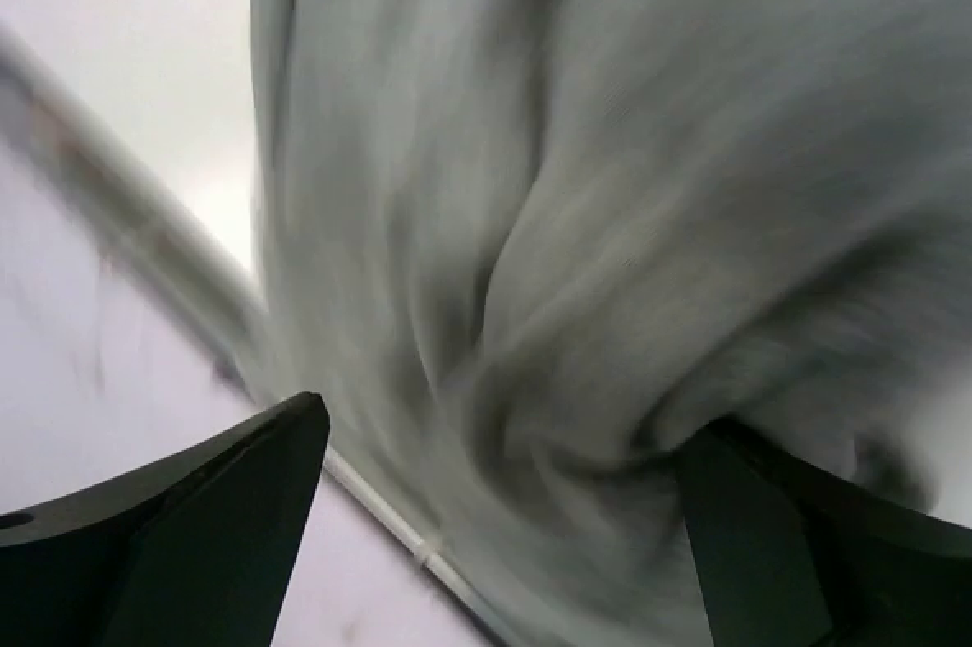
The left/right gap between the gripper fingers and the grey cloth at x=608, y=192 measures 2.2 centimeters to the right.
In the pointing direction, the distance still to close between the jaws and the grey cloth at x=608, y=192 is 1.5 centimeters.
